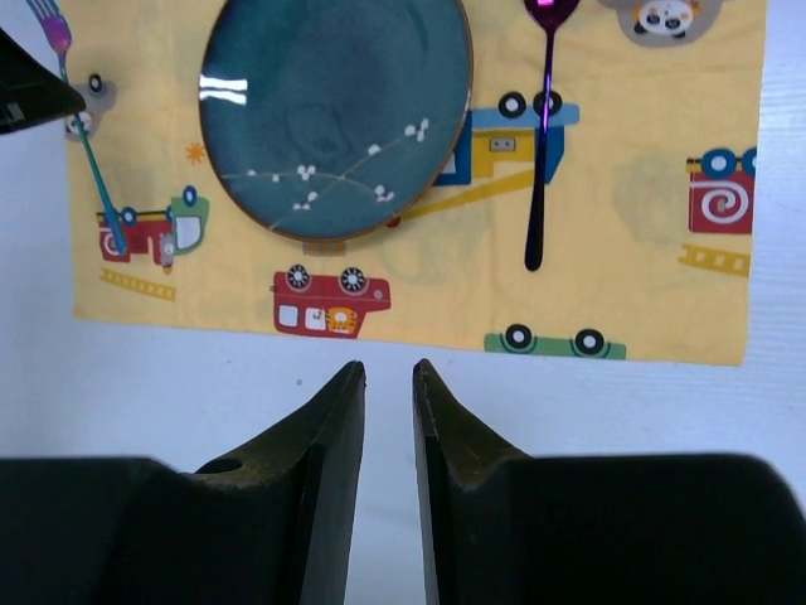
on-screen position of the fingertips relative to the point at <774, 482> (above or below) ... above
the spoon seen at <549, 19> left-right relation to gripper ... right
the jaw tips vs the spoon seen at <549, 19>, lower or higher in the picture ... lower
